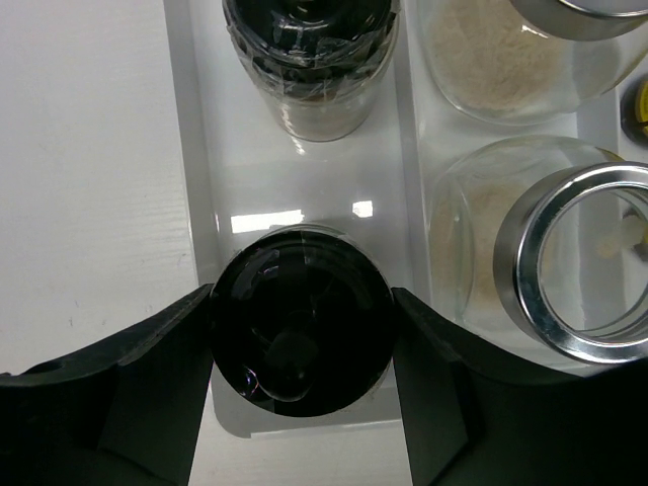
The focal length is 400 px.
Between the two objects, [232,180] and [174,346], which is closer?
[174,346]

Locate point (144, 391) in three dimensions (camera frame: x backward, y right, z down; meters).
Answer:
(-0.086, -0.038, 0.031)

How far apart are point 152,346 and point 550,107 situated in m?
0.238

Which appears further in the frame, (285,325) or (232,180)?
(232,180)

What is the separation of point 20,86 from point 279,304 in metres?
0.231

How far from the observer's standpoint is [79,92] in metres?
0.231

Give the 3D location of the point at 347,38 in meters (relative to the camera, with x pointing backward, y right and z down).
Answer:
(-0.120, 0.009, -0.064)

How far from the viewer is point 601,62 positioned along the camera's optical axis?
8.63 inches

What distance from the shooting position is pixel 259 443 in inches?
9.79

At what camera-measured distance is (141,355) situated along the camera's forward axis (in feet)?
0.277

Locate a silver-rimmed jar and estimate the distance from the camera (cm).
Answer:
(577, 257), 22.9 cm

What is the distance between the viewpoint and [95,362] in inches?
3.04

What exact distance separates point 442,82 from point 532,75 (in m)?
0.048

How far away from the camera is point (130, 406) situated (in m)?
0.080

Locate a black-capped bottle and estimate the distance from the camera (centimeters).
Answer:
(302, 319), 11.4 centimeters

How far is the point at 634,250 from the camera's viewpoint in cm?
22.9

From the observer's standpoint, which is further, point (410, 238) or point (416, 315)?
point (410, 238)

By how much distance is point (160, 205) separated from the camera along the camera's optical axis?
23.6cm

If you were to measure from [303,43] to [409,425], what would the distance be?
117mm
